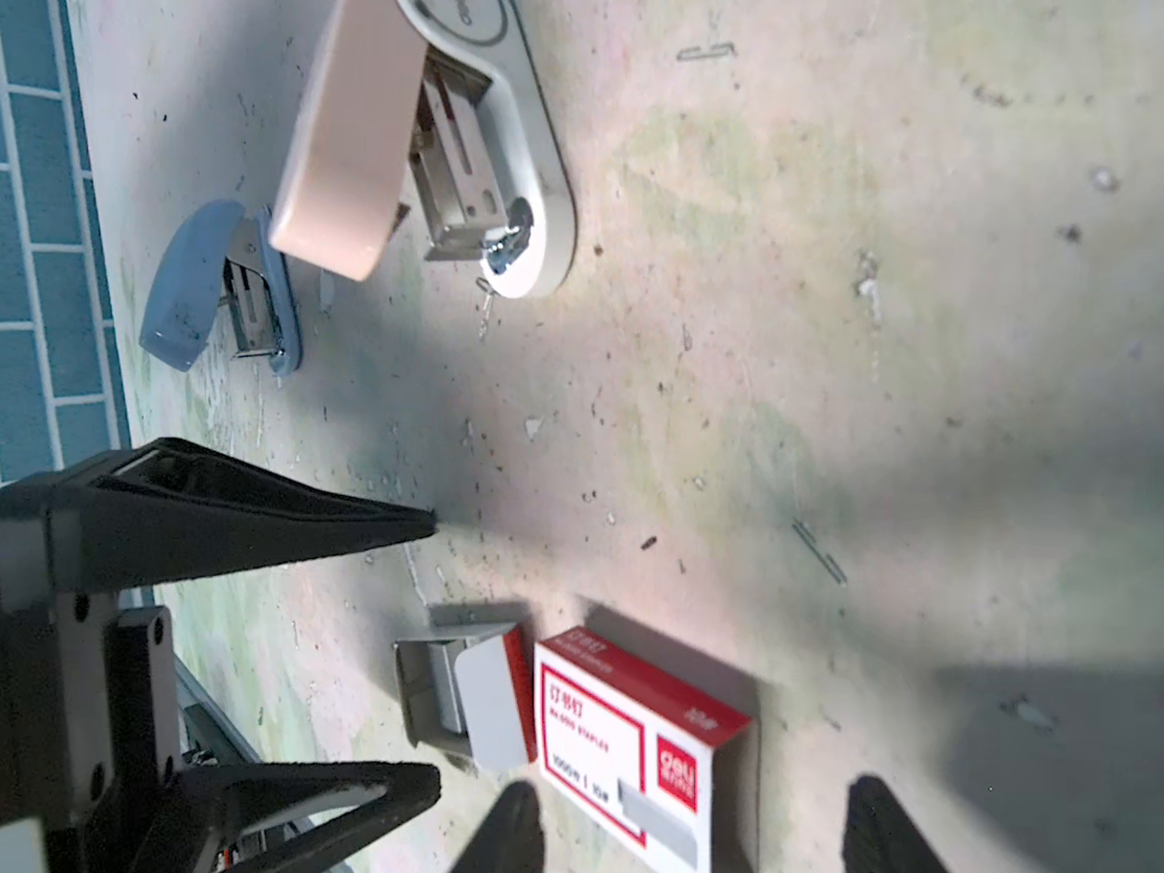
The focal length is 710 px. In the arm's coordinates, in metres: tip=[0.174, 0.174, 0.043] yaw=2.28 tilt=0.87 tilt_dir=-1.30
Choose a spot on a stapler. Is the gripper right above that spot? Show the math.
Stapler: pixel (425, 102)
Going straight down, the gripper lands at: (818, 722)
Error right in the image ~ -0.074 m
Error up in the image ~ 0.099 m
Image right, in the arm's axes = (cos(yaw), sin(yaw)) = (cos(2.28), sin(2.28)) = (-0.651, 0.759)
Image up, in the arm's axes = (-sin(yaw), cos(yaw)) = (-0.759, -0.651)
Move = error right * image right + error up * image up = -0.074 * (-0.651, 0.759) + 0.099 * (-0.759, -0.651) = (-0.027, -0.121) m
Goal = tip + move = (0.174, 0.174) + (-0.027, -0.121) = (0.147, 0.053) m
Length of the move = sqrt((-0.027)**2 + (-0.121)**2) = 0.124 m
Lined up (within 0.02 m)? 0.124 >= 0.02, so no
